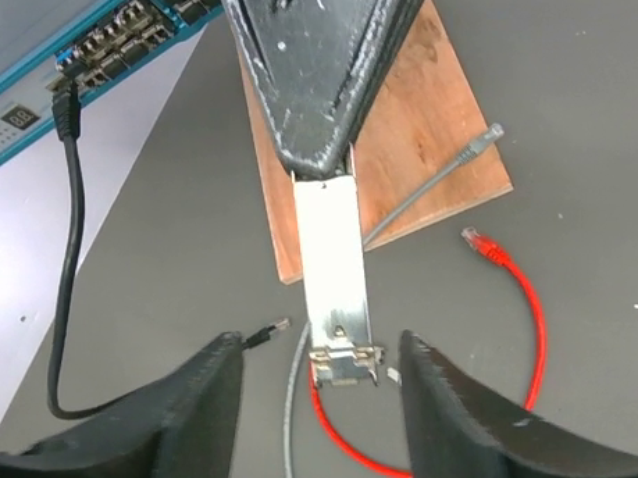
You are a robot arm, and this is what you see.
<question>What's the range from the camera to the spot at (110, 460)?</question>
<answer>64 mm.</answer>
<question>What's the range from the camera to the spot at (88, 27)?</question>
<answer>270 mm.</answer>
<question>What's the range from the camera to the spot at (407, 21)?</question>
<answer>133 mm.</answer>
